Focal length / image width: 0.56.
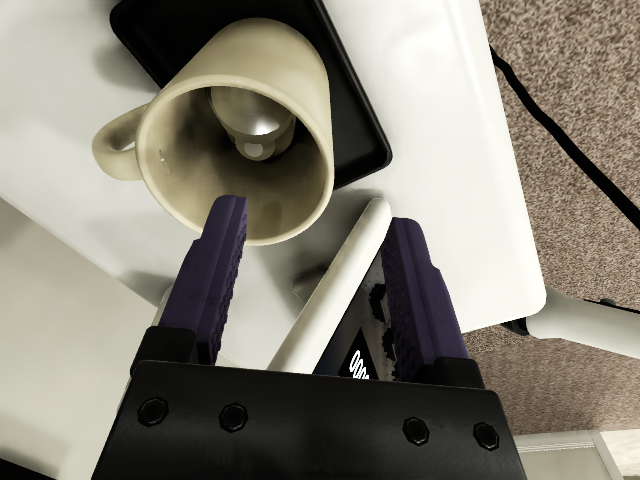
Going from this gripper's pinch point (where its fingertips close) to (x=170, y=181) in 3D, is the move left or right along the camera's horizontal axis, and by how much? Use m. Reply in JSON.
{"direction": "left", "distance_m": 0.067}

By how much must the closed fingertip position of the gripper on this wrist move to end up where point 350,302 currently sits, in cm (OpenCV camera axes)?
(2.0, 4.5, 10.4)

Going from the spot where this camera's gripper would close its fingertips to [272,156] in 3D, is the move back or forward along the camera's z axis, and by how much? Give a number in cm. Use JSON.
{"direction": "forward", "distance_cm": 9.6}

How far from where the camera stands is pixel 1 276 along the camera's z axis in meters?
0.509

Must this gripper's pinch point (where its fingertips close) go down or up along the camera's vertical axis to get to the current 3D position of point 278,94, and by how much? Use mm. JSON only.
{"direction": "up", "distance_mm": 45}

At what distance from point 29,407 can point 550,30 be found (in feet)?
4.965

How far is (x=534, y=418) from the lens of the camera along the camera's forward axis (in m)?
3.029

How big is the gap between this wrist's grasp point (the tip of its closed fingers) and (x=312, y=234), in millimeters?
176

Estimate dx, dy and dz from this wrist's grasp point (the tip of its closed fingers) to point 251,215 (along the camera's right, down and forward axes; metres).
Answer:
(-0.034, -0.007, 0.058)

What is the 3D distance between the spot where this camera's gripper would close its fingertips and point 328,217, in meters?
0.163

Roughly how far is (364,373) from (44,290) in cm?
54.3

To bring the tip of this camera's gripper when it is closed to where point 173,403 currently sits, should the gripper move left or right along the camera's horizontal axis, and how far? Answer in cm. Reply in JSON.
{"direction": "left", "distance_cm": 2.4}

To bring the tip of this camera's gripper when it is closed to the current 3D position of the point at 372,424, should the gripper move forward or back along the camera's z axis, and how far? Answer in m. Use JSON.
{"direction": "back", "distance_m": 0.066}

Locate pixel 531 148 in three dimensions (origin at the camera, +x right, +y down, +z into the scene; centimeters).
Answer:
(78.7, -34.0, 136.9)

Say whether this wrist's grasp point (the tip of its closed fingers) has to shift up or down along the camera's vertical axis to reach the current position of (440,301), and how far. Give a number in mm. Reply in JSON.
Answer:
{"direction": "down", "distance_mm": 22}

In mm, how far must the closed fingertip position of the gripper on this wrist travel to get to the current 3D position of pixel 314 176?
58

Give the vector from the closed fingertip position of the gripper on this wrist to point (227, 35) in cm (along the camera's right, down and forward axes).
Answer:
(-4.1, -8.7, 3.7)

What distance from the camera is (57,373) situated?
559 millimetres

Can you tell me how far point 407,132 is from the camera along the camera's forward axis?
243 millimetres

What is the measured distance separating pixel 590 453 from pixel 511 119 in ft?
10.592
